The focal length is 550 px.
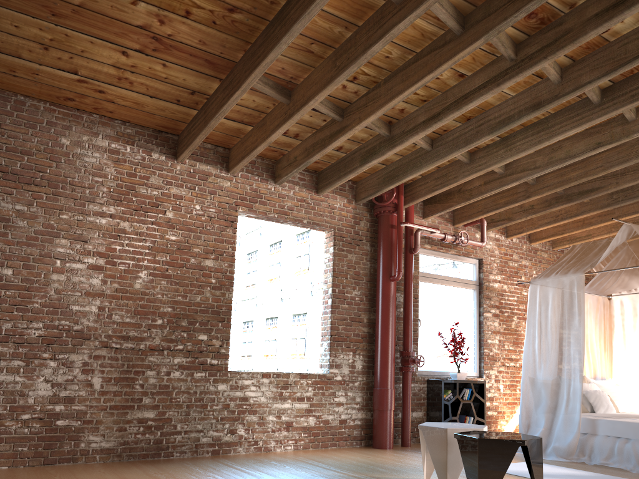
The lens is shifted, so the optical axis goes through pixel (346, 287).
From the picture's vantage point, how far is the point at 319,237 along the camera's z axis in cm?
2849

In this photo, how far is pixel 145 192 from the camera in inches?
224

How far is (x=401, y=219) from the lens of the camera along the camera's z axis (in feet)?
22.8

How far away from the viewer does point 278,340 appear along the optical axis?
31.1 metres

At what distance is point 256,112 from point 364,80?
1195 mm

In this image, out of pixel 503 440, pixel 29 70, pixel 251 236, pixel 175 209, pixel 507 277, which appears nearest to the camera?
pixel 503 440

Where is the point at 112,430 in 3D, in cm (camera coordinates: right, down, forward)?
(-223, 136, 525)

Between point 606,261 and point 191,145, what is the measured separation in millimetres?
5481

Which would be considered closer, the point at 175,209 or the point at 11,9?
the point at 11,9

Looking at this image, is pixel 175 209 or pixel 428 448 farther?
pixel 175 209

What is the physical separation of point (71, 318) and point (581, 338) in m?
5.35

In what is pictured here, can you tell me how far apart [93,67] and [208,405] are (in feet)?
11.1

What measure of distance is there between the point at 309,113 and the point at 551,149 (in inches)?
108

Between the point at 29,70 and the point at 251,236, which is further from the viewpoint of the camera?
the point at 251,236

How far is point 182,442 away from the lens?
5606 mm

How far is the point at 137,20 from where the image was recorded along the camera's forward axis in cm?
412

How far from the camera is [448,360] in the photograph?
7.92m

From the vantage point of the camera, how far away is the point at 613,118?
5.55m

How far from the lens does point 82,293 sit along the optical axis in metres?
5.23

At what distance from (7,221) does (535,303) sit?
5745 mm

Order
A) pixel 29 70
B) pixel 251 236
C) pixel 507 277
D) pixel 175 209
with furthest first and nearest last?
1. pixel 251 236
2. pixel 507 277
3. pixel 175 209
4. pixel 29 70

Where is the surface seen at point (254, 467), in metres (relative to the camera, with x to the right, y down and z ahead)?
(-0.86, 1.69, 5.15)

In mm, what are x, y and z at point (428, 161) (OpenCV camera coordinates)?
(890, -1378, 6055)
